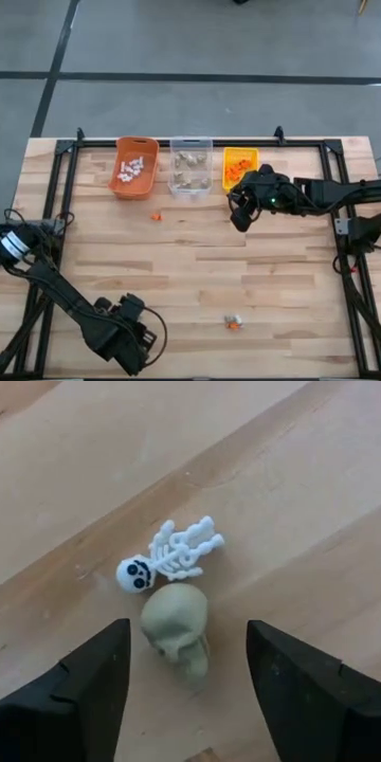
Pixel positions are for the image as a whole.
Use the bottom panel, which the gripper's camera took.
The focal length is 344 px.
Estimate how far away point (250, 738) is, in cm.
12.5
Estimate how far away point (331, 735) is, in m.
0.064
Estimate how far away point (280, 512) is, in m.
0.113
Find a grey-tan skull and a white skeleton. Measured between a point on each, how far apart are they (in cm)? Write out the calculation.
Grey-tan skull: at (177, 627), depth ≈ 10.1 cm
White skeleton: at (175, 554), depth ≈ 10.6 cm
Offset across the image ≈ 2.2 cm
Depth offset = 10.6 - 10.1 = 0.5 cm
Straight-line distance = sqrt(offset across the image^2 + depth offset^2) = sqrt(2.2^2 + 0.5^2) = 2.3 cm
